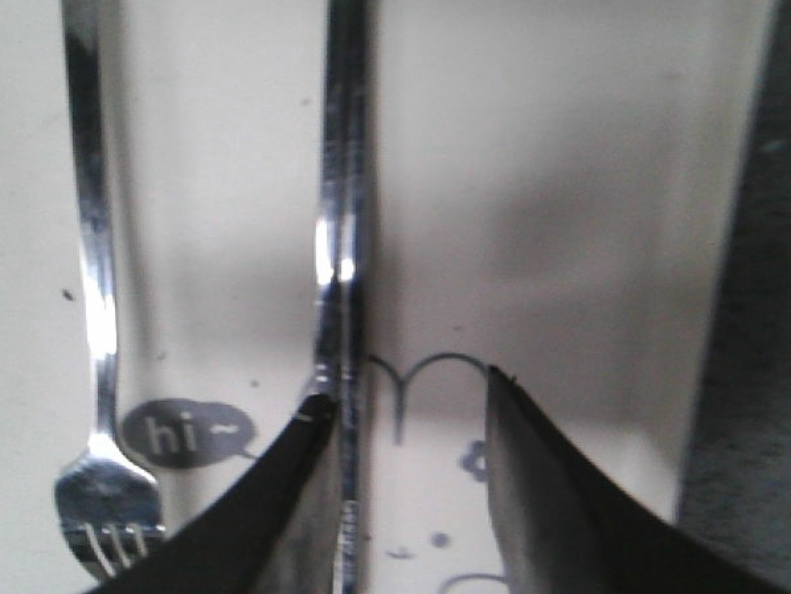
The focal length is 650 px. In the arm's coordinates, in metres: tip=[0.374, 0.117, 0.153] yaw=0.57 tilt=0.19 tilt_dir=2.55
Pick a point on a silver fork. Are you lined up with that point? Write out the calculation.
Silver fork: at (106, 495)
Going straight down, the gripper lands at: (433, 372)
Error right in the picture ≈ -0.072 m
Error up in the picture ≈ -0.023 m
Picture right, in the arm's axes = (cos(yaw), sin(yaw)) = (cos(0.57), sin(0.57)) = (0.842, 0.540)
Picture up, in the arm's axes = (-sin(yaw), cos(yaw)) = (-0.540, 0.842)
Move = error right × picture right + error up × picture up = -0.072 × (0.842, 0.540) + (-0.023) × (-0.540, 0.842) = (-0.048, -0.058) m
Goal = tip + move = (0.374, 0.117) + (-0.048, -0.058) = (0.326, 0.059) m
Distance to move = √((-0.048)² + (-0.058)²) = 0.075 m
Lined up (within 0.02 m)? 0.075 ≥ 0.02, so no
